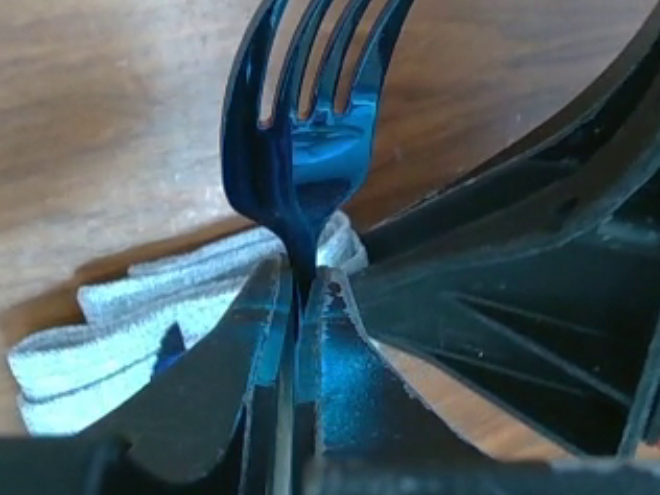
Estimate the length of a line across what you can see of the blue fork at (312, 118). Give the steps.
Real span ≈ 2.5 cm
Edge pixels: (227, 93), (372, 137)
Span in pixels = √((372 − 227)² + (137 − 93)²) = 152 px
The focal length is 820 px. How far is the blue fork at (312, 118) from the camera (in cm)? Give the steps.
Distance from the camera = focal length × real span / span in pixels = 820 × 2.5 / 152 = 13.5 cm
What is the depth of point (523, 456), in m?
0.29
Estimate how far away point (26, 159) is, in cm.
19.2
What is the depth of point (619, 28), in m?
0.26
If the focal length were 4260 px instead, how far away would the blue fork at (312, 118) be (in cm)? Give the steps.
Distance from the camera = focal length × real span / span in pixels = 4260 × 2.5 / 152 = 70.1 cm
